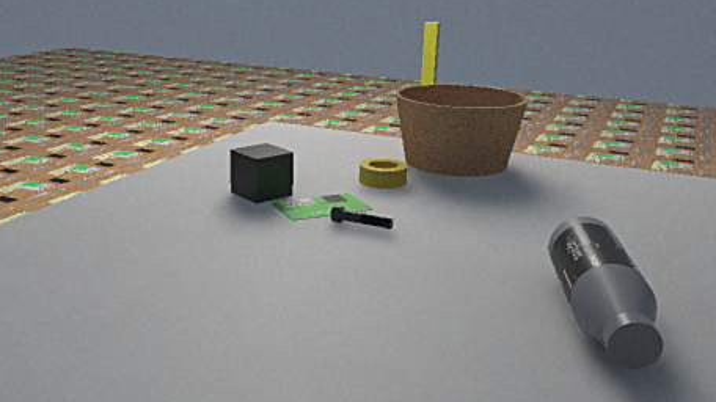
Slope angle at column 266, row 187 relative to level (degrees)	90 deg
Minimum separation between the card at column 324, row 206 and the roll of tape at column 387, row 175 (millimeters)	36 mm
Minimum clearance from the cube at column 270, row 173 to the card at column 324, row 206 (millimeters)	7 mm
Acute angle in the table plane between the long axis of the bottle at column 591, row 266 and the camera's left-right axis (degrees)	86 deg
